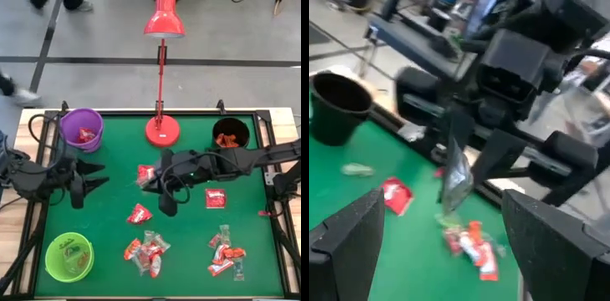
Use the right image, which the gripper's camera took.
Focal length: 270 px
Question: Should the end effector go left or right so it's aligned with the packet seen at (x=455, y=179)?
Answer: From what I can see, right.

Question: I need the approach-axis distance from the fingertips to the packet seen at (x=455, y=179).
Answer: 3.6in forward.

